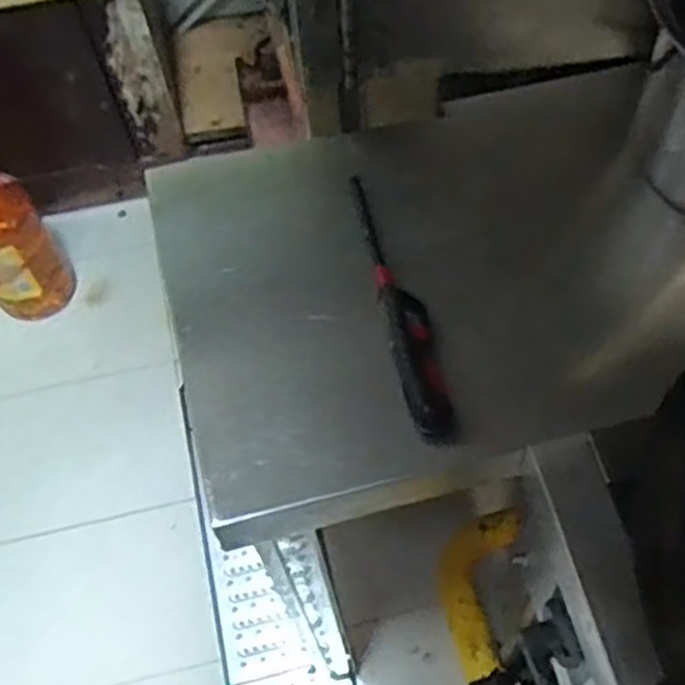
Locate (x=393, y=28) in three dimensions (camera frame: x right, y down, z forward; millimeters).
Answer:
(51, -295, 832)

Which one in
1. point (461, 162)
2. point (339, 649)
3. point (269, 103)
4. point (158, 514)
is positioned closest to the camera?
point (461, 162)

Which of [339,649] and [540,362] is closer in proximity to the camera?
[540,362]

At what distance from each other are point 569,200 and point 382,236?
0.226m

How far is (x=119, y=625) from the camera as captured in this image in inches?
56.52

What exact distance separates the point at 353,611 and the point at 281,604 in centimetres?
12.4

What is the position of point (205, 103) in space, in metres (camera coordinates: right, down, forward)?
(-0.271, -0.477, 1.788)

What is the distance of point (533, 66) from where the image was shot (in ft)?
2.880

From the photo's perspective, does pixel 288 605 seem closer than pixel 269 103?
Yes

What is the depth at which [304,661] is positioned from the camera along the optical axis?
4.256ft

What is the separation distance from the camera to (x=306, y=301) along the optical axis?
749mm

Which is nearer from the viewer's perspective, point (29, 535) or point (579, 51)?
point (579, 51)

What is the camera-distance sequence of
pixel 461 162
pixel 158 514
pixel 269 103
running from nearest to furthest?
pixel 461 162 < pixel 158 514 < pixel 269 103

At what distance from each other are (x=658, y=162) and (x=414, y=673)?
2.855ft

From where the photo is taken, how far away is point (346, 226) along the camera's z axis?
31.19 inches

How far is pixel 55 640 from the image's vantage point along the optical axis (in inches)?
55.71

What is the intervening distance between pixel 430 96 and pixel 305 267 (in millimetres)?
257

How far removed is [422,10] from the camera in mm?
828

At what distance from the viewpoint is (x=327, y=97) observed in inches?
33.84

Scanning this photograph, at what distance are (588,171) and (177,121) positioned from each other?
1078 millimetres

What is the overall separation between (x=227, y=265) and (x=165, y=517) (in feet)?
2.860

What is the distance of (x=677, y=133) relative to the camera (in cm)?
78.1

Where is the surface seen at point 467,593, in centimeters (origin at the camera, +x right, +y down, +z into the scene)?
(18.0, 36.0, 114.3)
